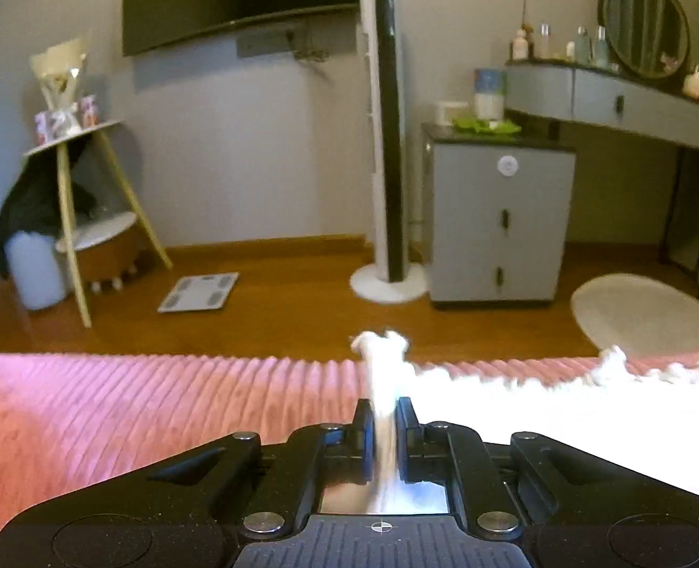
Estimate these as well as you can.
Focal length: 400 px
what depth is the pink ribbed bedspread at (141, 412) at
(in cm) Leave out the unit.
23.4

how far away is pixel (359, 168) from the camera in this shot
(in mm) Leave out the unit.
1485

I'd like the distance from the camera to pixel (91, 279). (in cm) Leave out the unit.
147.8

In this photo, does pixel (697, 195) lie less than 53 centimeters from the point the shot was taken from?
no

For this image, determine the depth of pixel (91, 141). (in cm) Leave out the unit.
144.2

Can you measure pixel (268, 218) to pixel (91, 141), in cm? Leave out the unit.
93.7

